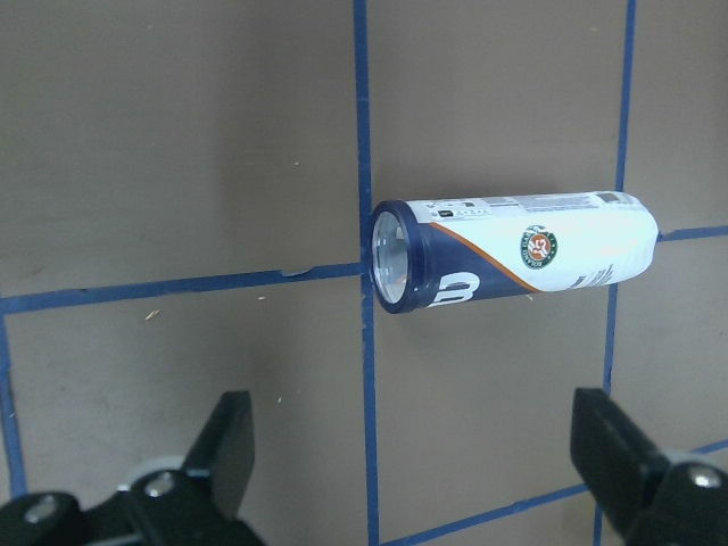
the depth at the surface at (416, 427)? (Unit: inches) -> Around 16.8 inches.
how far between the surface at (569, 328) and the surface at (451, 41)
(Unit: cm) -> Around 26.2 centimeters.
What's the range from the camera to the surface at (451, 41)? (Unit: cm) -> Around 39.0 centimeters.
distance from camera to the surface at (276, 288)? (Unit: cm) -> Around 36.9 centimeters.
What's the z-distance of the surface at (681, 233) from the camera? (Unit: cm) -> Around 50.5 centimeters.
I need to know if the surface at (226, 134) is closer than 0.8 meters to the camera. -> Yes.
